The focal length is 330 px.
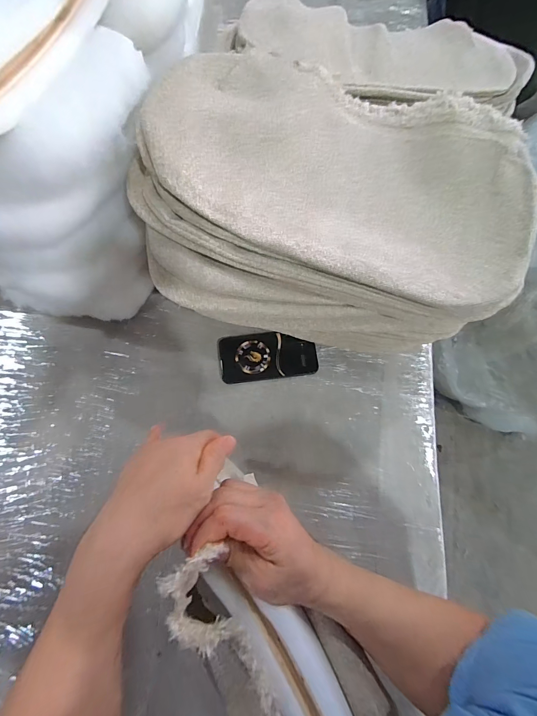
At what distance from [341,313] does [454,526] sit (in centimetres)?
117.2

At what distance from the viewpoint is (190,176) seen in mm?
373

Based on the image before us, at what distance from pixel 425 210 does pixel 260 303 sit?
230 mm

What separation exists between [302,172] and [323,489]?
0.456 metres

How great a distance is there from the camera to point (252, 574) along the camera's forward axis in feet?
0.896

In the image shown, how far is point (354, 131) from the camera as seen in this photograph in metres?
0.443

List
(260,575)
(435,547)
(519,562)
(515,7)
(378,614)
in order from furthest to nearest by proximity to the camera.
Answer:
(519,562)
(515,7)
(435,547)
(378,614)
(260,575)

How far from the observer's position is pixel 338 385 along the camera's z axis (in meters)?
0.566

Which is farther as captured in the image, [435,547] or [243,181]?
[435,547]

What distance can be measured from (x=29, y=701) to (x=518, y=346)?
1146 mm

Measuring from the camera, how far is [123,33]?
14.17 inches

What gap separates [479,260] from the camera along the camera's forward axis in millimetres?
367

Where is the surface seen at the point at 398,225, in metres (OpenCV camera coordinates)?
(0.157, -0.160, 0.397)

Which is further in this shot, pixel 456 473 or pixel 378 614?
pixel 456 473

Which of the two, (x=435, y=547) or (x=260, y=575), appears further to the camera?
(x=435, y=547)

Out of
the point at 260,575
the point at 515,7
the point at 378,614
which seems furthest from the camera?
the point at 515,7

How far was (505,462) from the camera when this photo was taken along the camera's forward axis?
1.248 metres

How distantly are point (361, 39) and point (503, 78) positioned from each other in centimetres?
26.9

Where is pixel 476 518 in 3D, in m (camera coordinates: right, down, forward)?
(0.753, 0.579, 1.196)

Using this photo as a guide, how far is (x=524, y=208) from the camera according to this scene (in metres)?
0.361

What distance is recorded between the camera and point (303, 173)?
1.364 feet

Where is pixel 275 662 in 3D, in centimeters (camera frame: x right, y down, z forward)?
(0.6, 26.4, 28.7)

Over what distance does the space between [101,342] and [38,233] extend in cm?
27.2
